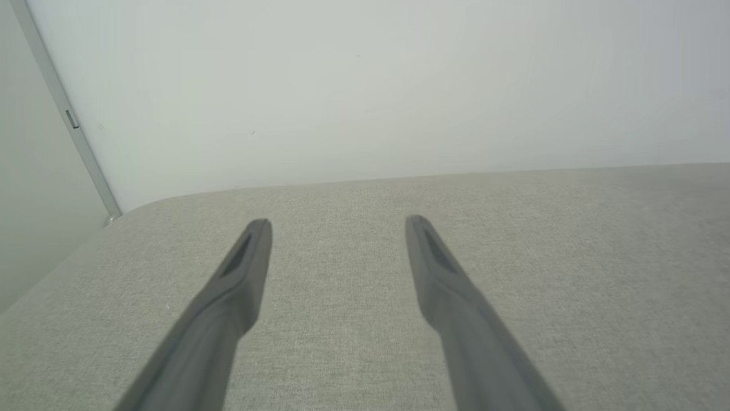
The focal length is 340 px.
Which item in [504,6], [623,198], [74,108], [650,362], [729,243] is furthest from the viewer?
[74,108]

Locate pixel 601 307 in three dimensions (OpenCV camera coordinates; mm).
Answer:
(177, 76, 251)

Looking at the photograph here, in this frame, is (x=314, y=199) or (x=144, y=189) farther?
(x=144, y=189)

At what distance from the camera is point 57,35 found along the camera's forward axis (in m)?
0.564

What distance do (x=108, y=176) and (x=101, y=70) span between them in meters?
0.228

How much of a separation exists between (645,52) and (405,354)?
668 millimetres

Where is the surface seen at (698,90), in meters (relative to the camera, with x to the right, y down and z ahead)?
(0.605, -0.207, 0.594)

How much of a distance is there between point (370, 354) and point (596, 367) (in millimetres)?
144

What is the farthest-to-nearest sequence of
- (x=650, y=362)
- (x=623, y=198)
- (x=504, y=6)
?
(x=504, y=6), (x=623, y=198), (x=650, y=362)

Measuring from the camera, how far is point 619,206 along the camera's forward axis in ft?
1.214

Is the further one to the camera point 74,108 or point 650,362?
point 74,108

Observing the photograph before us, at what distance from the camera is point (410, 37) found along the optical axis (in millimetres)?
563

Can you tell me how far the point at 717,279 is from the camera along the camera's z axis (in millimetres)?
265

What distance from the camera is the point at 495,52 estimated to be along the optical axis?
571mm

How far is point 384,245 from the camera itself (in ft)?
1.100

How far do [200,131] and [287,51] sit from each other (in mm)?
235

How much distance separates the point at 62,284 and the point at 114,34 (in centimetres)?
45.7

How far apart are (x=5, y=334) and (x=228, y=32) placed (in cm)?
50.7

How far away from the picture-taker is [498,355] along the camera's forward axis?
6.2 centimetres

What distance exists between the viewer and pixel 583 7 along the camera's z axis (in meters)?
0.535

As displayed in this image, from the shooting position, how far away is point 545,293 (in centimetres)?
26.6

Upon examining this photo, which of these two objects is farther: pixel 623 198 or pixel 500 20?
pixel 500 20

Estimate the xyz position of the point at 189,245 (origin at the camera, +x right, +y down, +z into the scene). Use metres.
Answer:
(-0.194, 0.044, 0.371)
